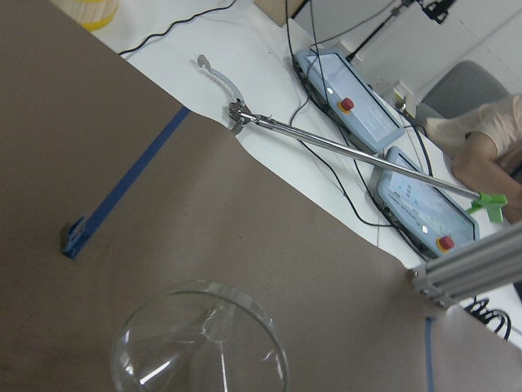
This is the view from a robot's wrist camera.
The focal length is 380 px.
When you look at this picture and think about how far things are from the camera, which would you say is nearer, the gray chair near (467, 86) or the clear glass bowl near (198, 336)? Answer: the clear glass bowl
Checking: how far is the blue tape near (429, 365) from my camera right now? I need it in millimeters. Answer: 443 millimeters
